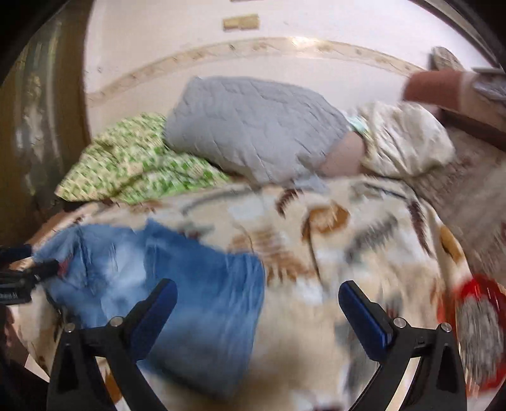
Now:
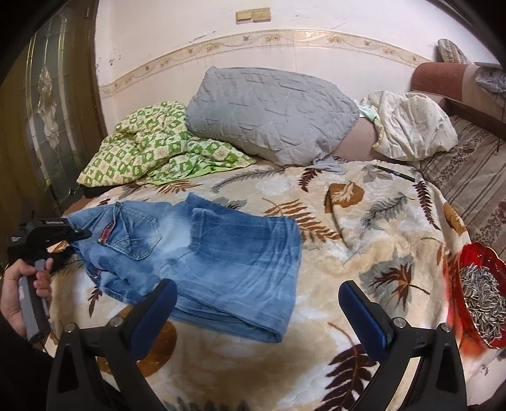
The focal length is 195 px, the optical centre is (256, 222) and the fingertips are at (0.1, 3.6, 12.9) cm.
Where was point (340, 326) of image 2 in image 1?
[303, 386]
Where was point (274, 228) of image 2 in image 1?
[232, 268]
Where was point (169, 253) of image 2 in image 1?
[123, 288]
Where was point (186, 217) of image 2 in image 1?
[141, 248]
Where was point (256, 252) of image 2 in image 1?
[210, 295]
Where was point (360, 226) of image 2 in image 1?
[341, 259]
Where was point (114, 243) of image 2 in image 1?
[71, 277]
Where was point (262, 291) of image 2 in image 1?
[212, 344]
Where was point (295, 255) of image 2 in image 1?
[254, 301]
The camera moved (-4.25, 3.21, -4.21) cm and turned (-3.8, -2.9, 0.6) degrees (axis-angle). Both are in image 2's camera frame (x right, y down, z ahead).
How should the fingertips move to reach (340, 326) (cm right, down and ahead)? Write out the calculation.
In image 1: (303, 386)
Lens distortion: too large to triangulate
Depth by eye ~ 18.7 cm
Right of the camera ~ 9.8 cm
Down from the camera ~ 12.0 cm
Offset = (right, down, depth) - fingertips = (9.8, 12.0, 18.7) - (0.1, 3.6, 12.9) = (9.7, 8.4, 5.8) cm
Would the fingertips close on that exact spot? no
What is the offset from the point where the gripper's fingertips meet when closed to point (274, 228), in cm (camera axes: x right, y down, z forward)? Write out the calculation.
In image 1: (232, 268)
Lens distortion: small
Corrected for the turn = (232, 268) rotated by (3.8, 2.9, -0.6) degrees = (243, 255)
Parallax in x = 243 - 274 = -31 px
Pixels from centre = 243 - 256 = -13 px
Depth = (focal length * move right - pixels from centre * move ahead) / parallax = (195 * (-4.25) - (-13) * (-4.21)) / (-31) = (-828.75 - 54.73) / (-31) = -883.48 / (-31) = 28.5 cm
Right of the camera = (x - centre x) * depth / focal length = (274 - 256) * 28.5 / 195 = 2.6 cm
Down from the camera = (y - centre y) * depth / focal length = (228 - 222) * 28.5 / 195 = 0.9 cm
Offset = (right, down, depth) - fingertips = (2.6, 0.9, 28.5) - (0.1, 3.6, 12.9) = (2.5, -2.7, 15.6) cm
Would the fingertips close on that exact spot? no
